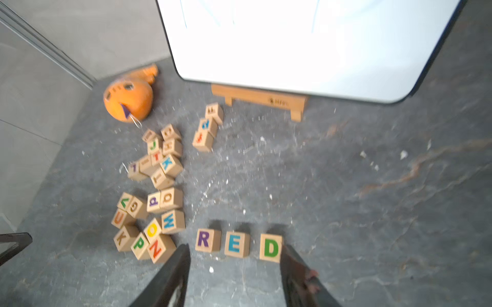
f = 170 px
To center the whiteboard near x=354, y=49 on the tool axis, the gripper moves 5.8 in right and 4.0 in up.
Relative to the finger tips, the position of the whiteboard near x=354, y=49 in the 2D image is higher.
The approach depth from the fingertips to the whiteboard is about 7.5 in.
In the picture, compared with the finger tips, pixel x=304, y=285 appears lower.
